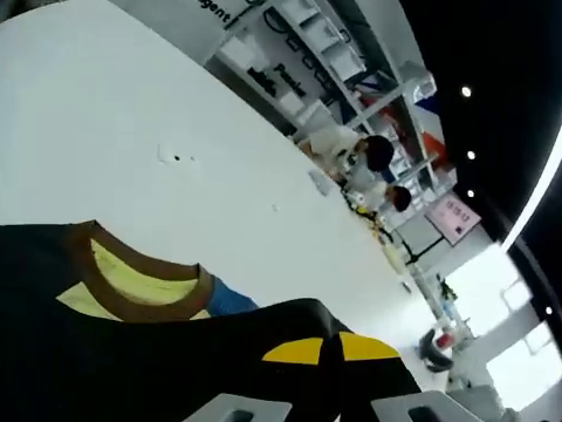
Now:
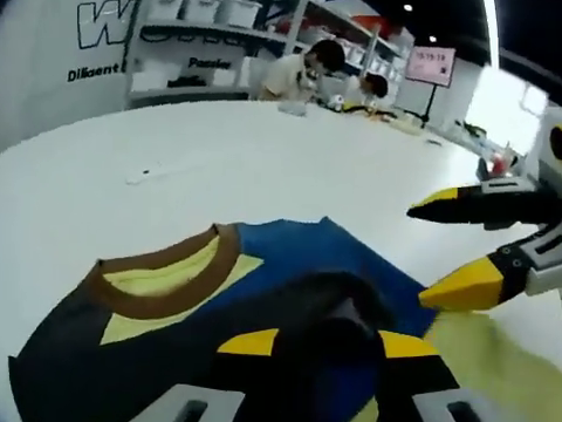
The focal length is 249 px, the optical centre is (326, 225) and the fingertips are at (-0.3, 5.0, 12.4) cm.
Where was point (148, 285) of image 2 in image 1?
[122, 281]
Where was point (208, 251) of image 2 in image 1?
[184, 287]
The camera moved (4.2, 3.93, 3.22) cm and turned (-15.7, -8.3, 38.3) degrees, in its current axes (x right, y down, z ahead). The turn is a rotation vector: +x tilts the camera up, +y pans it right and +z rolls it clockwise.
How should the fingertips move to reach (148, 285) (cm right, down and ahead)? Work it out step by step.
Same point in image 1: (122, 281)
Lens distortion: too large to triangulate
Estimated depth ≈ 14.3 cm
Right of the camera ≈ -12.9 cm
Down from the camera ≈ 4.4 cm
Offset = (right, down, depth) - fingertips = (-12.9, 4.4, 14.3) - (-0.3, 5.0, 12.4) = (-12.6, -0.6, 1.9) cm
Between the fingers? no
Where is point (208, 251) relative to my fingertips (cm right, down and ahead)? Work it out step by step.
Same point in image 1: (184, 287)
Lens distortion: significant, but it mostly cancels in the depth
Without the rotation = (184, 287) rotated by (15.7, 8.3, -38.3) degrees = (273, 275)
Parallax in x = 273 - 208 = 65 px
Pixels from centre = 273 - 326 = -53 px
Depth = (focal length × move right - pixels from centre × move ahead) / parallax = (249 × 4.2 - (-53) × 3.22) / 65 = (1045.8 - (-170.66)) / 65 = 1216.46 / 65 = 18.7 cm
Right of the camera ≈ -9.5 cm
Down from the camera ≈ 2.1 cm
Offset = (right, down, depth) - fingertips = (-9.5, 2.1, 18.7) - (-0.3, 5.0, 12.4) = (-9.2, -2.9, 6.3) cm
Between the fingers? no
